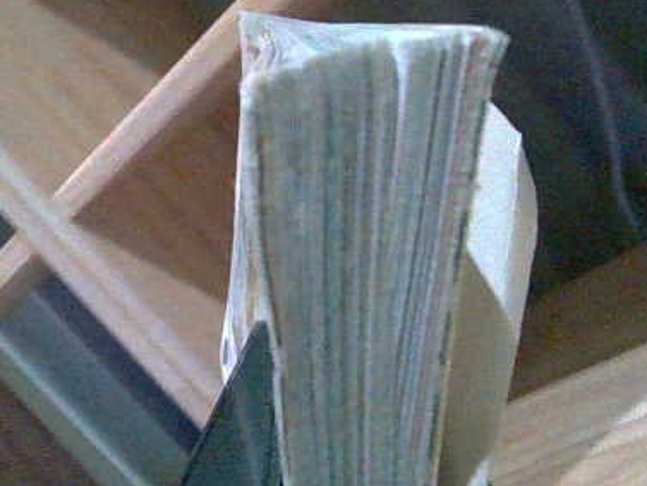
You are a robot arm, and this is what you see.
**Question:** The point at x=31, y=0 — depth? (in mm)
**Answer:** Looks like 448 millimetres.

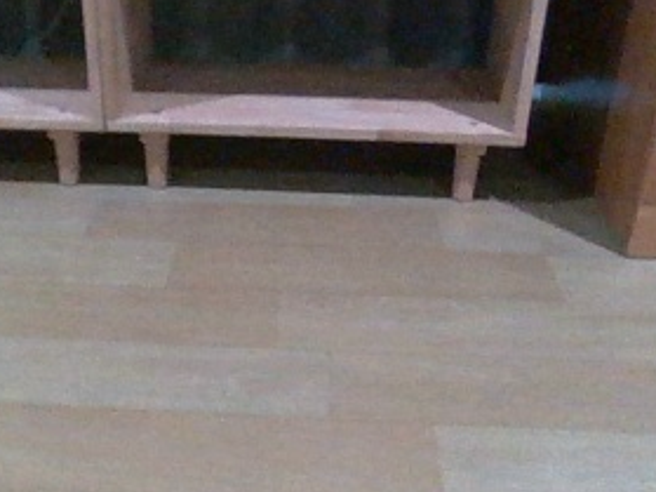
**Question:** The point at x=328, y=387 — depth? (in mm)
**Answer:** Looks like 977 millimetres.

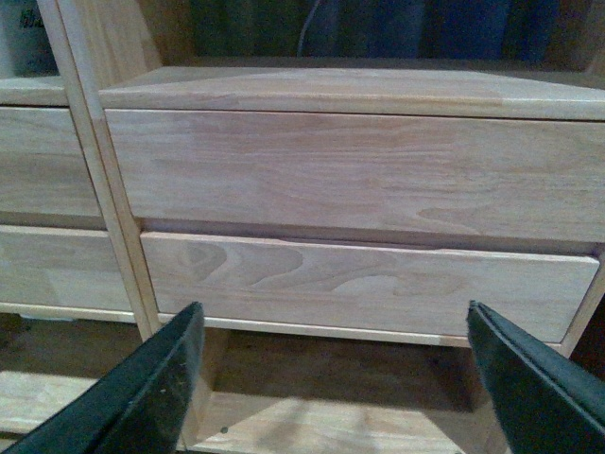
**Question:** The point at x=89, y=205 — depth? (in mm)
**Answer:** Looks like 464 millimetres.

